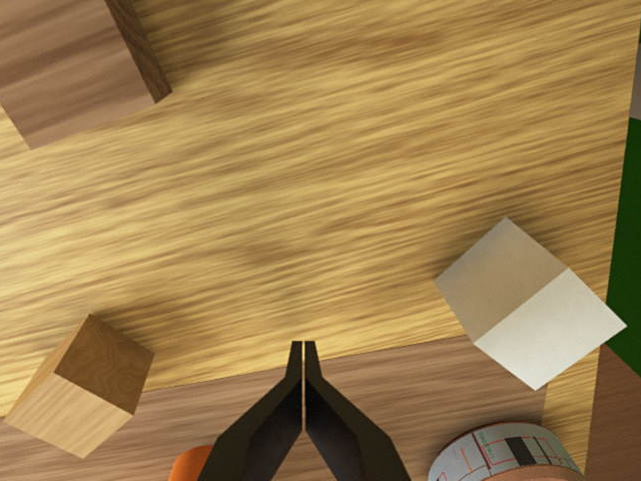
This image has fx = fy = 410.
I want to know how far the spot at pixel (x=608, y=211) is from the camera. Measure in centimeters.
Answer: 18.8 centimeters
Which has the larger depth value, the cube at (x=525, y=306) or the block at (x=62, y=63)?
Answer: The cube
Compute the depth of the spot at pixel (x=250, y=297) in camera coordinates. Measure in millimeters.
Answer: 187 millimeters
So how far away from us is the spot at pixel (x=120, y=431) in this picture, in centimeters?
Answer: 21.8 centimeters
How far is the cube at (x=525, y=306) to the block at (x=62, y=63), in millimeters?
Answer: 169 millimeters
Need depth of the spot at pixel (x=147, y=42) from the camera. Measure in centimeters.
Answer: 13.3 centimeters
